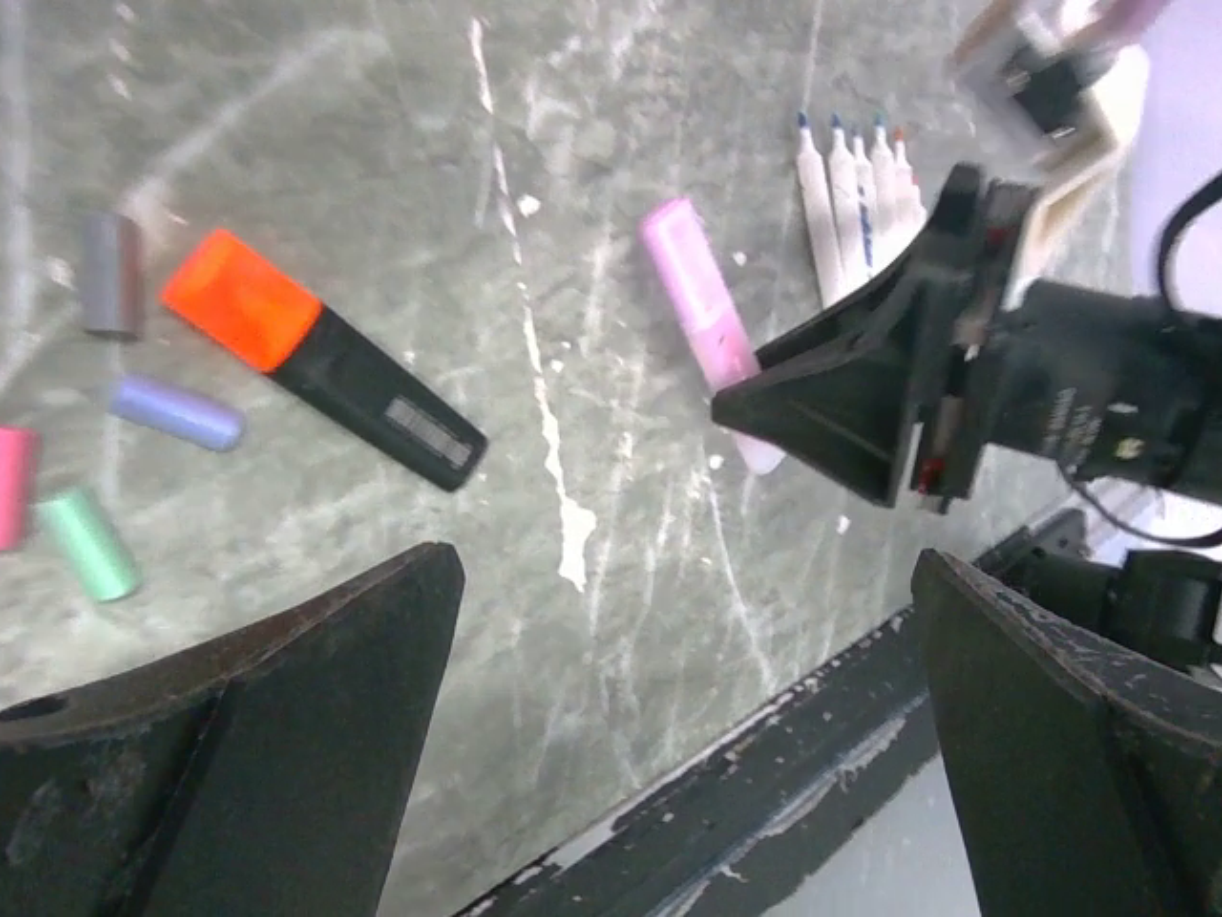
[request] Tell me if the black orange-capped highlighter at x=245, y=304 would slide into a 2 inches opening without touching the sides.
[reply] Yes.
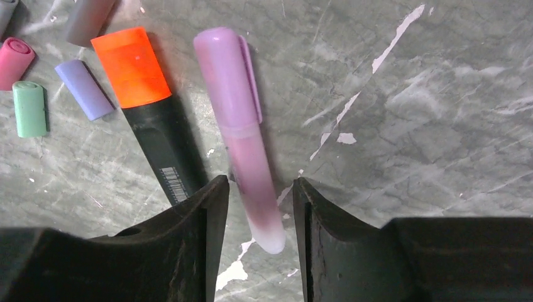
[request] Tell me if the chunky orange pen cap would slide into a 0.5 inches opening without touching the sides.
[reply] No.
